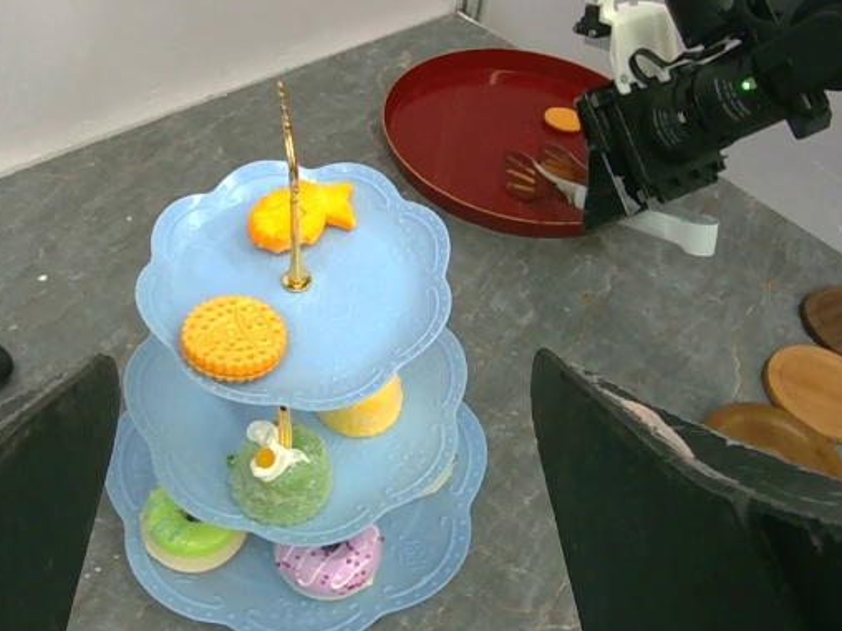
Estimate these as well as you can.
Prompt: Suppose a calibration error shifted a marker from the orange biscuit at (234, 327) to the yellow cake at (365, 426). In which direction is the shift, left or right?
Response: right

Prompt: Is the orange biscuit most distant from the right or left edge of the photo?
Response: right

